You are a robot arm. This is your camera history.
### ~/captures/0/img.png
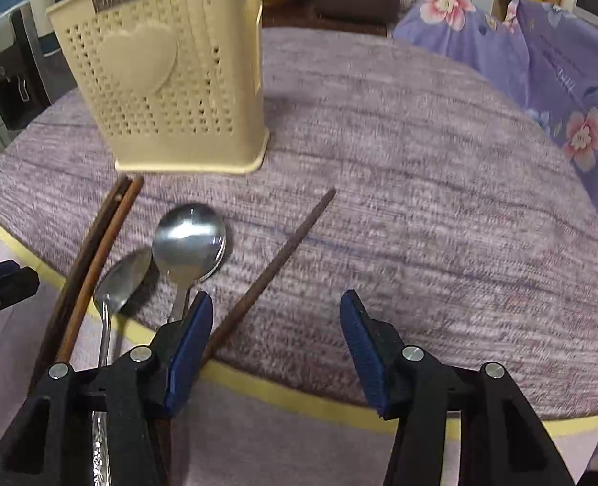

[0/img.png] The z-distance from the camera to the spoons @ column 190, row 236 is 6 inches.
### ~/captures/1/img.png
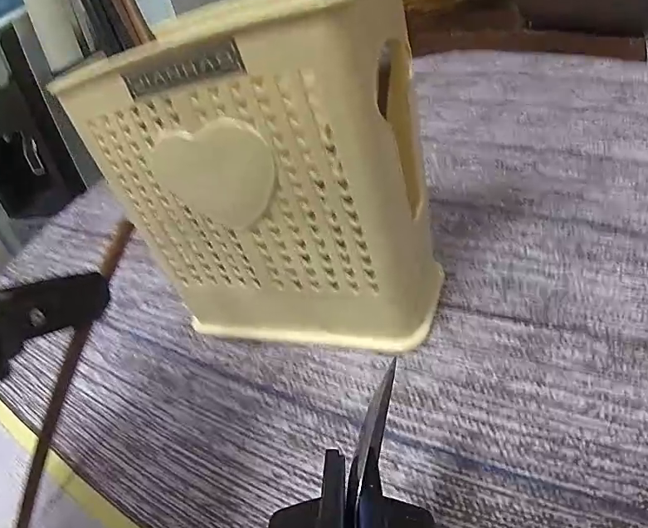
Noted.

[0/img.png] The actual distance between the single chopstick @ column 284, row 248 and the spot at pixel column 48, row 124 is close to 16 inches.
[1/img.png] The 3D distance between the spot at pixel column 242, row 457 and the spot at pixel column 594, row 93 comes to 16 inches.
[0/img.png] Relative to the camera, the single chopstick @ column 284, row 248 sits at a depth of 7 inches.
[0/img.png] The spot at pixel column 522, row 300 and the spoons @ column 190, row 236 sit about 8 inches from each other.
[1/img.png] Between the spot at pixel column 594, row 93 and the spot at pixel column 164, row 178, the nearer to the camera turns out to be the spot at pixel column 164, row 178.
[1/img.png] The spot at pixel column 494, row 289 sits 9 inches from the camera.
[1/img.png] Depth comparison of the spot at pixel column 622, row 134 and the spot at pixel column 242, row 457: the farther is the spot at pixel column 622, row 134.
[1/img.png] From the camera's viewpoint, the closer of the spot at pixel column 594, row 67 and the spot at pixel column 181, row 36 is the spot at pixel column 181, row 36.
